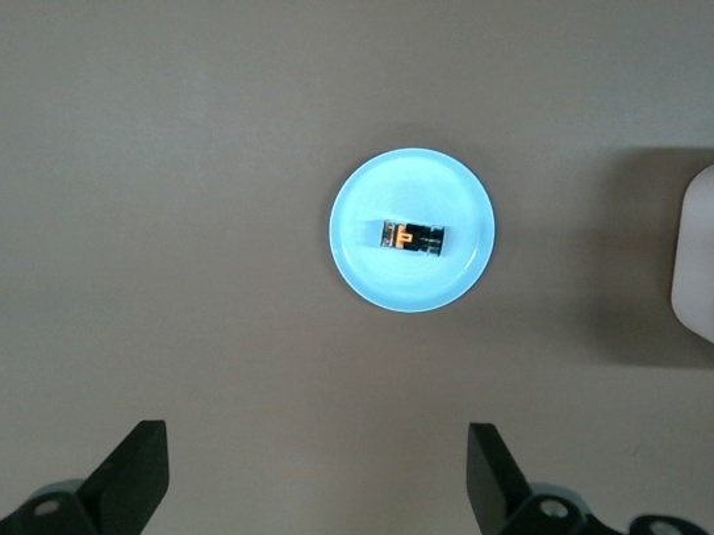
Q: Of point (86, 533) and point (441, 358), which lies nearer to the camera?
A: Point (86, 533) is in front.
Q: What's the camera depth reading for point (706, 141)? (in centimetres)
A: Roughly 57.3 cm from the viewpoint.
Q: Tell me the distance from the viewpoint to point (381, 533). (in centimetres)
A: About 66.2 cm from the camera.
